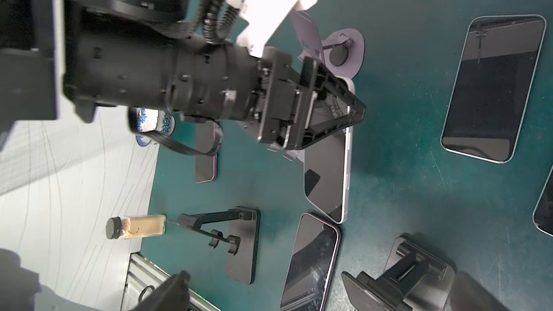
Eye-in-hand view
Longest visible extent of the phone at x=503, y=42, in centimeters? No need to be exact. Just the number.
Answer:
15
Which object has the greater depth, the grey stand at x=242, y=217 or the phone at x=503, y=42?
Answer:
grey stand
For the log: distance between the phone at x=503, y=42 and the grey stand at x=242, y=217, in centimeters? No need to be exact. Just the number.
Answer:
43
